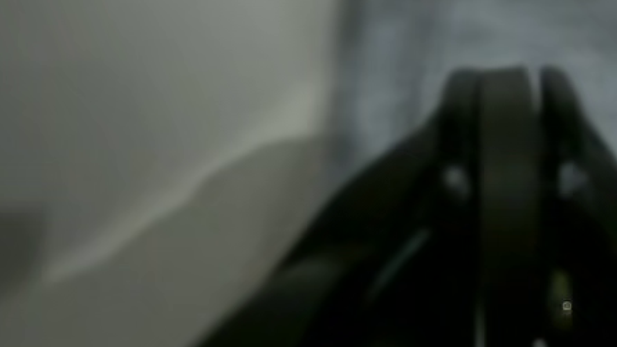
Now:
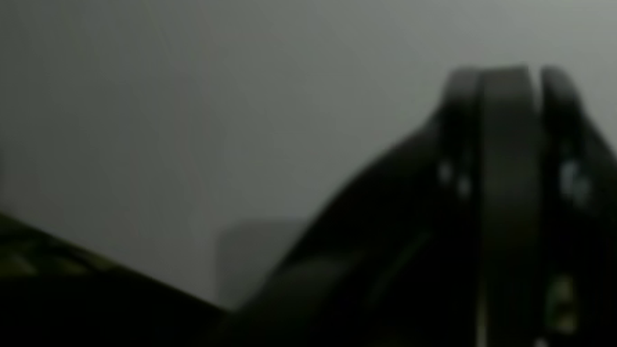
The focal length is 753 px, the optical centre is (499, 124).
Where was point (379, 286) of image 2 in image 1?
on the gripper
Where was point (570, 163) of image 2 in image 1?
on the gripper
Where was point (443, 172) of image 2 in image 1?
on the gripper
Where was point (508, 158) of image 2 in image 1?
on the gripper
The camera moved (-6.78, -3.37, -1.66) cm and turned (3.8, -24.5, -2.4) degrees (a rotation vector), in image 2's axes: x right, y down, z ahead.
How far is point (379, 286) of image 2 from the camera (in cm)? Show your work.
Same point in image 1: it moves with the camera, so can't triangulate
Estimated depth ≈ 7.8 cm
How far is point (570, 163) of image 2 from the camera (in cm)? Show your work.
Same point in image 1: it moves with the camera, so can't triangulate
Estimated depth ≈ 9.6 cm
